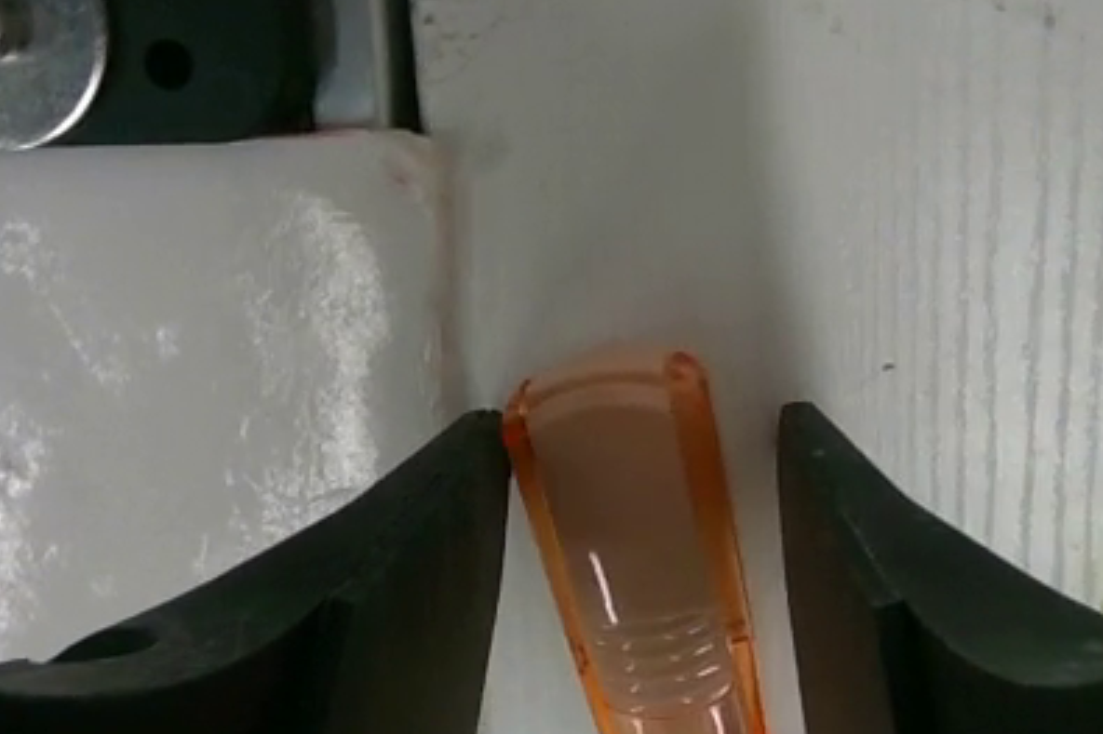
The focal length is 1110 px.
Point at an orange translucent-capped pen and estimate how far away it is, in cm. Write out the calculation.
Location: (610, 433)
Opposite edges: (574, 652), (745, 614)
Size in the image = sqrt((745 - 574)^2 + (652 - 614)^2) = 175 px
Real size: about 2.4 cm
Distance = focal length * real size / size in the image = 1110 * 2.4 / 175 = 15.2 cm
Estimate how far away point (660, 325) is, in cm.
14.7
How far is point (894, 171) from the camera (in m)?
0.14
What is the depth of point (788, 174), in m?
0.14
